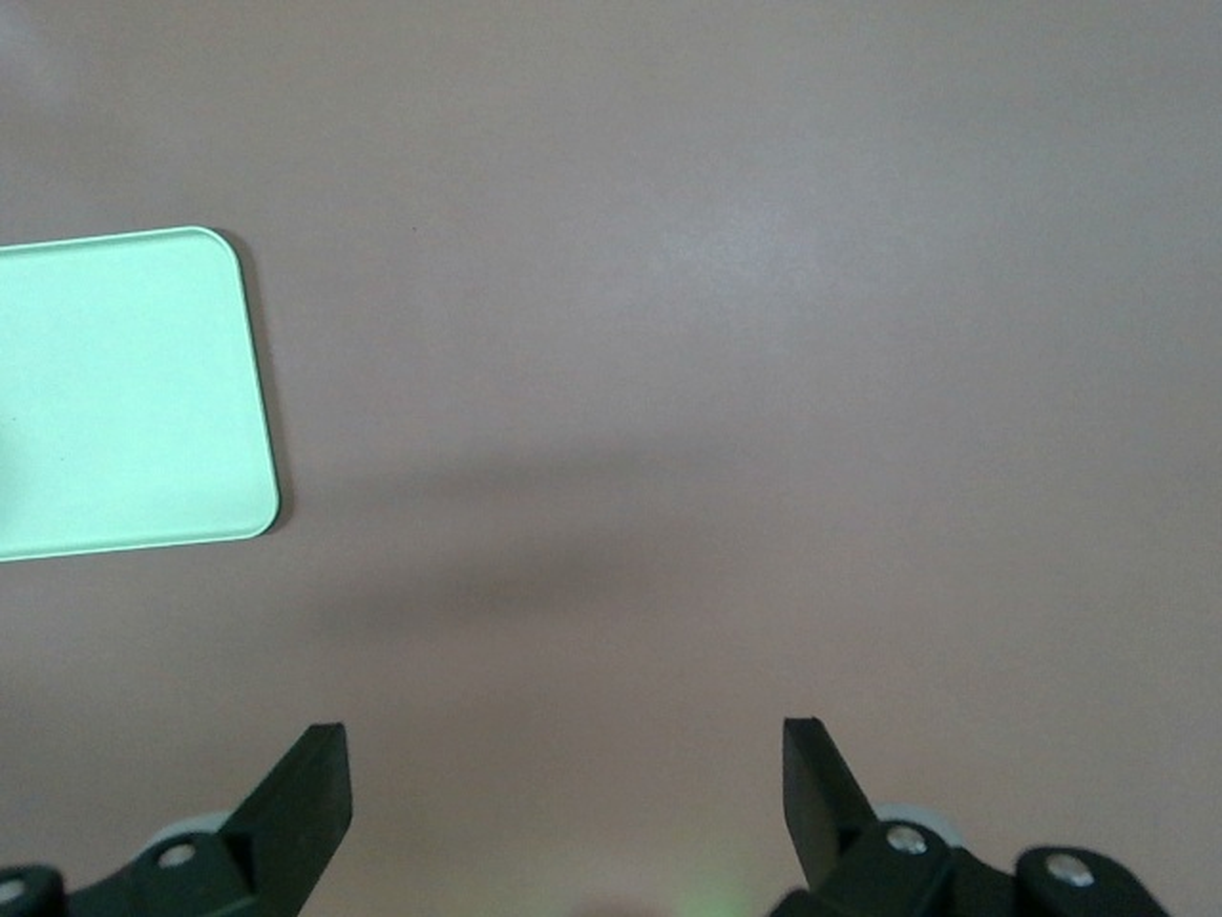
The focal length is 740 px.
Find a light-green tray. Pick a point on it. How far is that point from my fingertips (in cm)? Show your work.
Where the fingertips would meet: pixel (567, 730), depth ≈ 16.4 cm
Light-green tray: pixel (134, 425), depth ≈ 63.8 cm
Ahead = object depth - fingertip depth = 63.8 - 16.4 = 47.4 cm
Right of the fingertips ≈ -40.8 cm
Down from the fingertips ≈ -9.2 cm
Distance = √(ahead² + right² + down²) = √(47.4² + (-40.8)² + (-9.2)²) = 63.2 cm
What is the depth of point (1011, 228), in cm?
59.2
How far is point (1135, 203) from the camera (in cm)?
58.6
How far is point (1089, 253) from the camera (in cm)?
59.3
